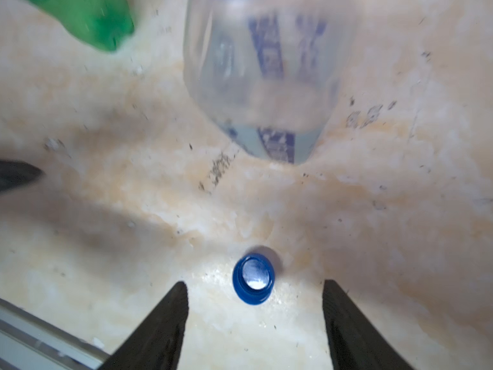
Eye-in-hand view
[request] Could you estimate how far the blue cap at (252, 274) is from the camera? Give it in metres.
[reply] 0.172 m
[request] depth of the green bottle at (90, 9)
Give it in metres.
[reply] 0.183 m
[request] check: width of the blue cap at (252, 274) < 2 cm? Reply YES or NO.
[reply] NO
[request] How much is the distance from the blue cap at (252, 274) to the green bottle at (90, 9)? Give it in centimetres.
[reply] 24.8 cm
